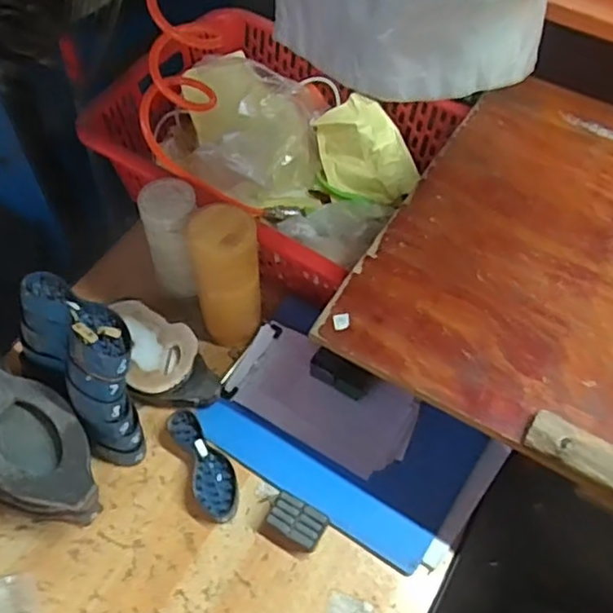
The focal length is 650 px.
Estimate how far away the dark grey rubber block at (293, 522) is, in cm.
72.0
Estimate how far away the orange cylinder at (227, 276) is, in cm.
78.7
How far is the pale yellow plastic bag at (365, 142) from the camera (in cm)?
94.1
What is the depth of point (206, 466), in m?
0.742
